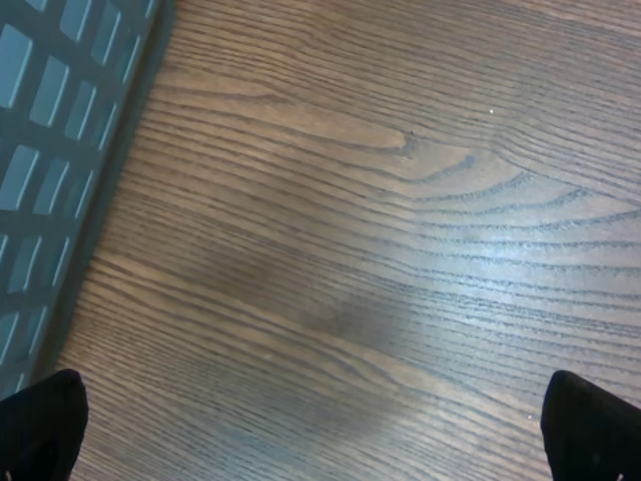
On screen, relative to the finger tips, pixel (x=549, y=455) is lower.
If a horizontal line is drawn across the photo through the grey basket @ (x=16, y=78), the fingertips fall below it.
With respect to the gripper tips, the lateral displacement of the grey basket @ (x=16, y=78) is 10 centimetres to the left.
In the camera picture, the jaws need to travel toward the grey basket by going up.
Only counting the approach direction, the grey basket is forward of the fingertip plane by 9 centimetres.
